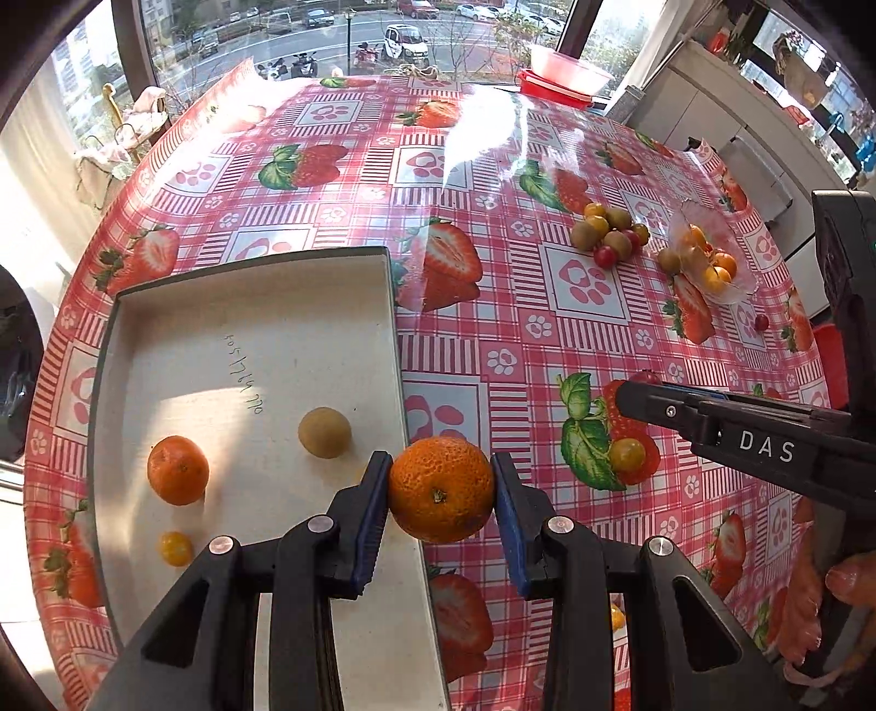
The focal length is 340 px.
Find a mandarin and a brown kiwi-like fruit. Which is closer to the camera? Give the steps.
Mandarin: pixel (440, 489), depth ≈ 9.6 cm
Brown kiwi-like fruit: pixel (324, 431), depth ≈ 15.8 cm
Comparison: 9.6 < 15.8
Answer: mandarin
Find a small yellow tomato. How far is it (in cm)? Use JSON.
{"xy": [174, 549], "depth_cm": 12.7}
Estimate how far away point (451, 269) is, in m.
0.234
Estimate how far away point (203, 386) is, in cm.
17.5
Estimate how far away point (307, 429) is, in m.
0.158
